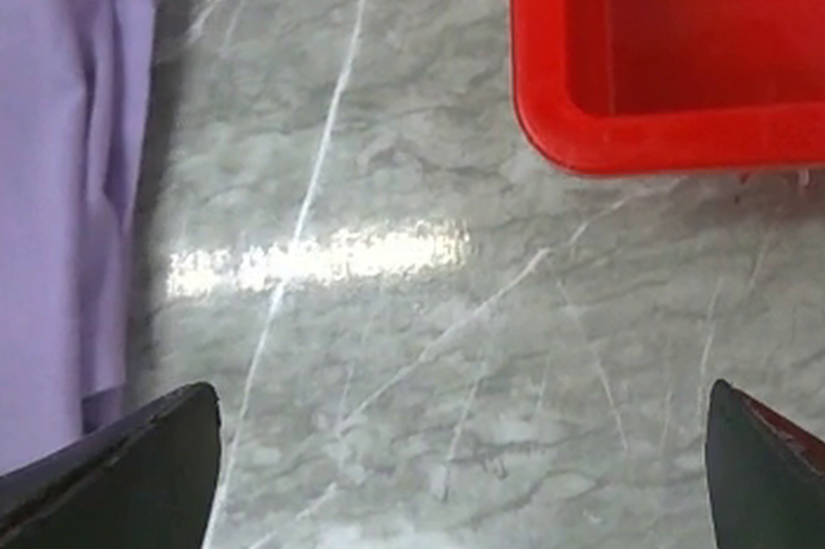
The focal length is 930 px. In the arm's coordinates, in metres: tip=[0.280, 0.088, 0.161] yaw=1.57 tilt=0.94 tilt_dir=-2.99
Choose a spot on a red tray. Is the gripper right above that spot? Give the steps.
Red tray: pixel (736, 1)
Where the gripper would land: (577, 377)
Gap right in the image ≈ 0.051 m
Gap up in the image ≈ 0.117 m
Image right, in the arm's axes = (cos(yaw), sin(yaw)) = (cos(1.57), sin(1.57)) = (0.001, 1.000)
Image up, in the arm's axes = (-sin(yaw), cos(yaw)) = (-1.000, 0.001)
Move = gap right × image right + gap up × image up = 0.051 × (0.001, 1.000) + 0.117 × (-1.000, 0.001) = (-0.117, 0.051) m
New position = tip + move = (0.280, 0.088) + (-0.117, 0.051) = (0.163, 0.139) m
Distance to move = √((-0.117)² + 0.051²) = 0.128 m
Lined up (within 0.02 m)? 0.128 ≥ 0.02, so no
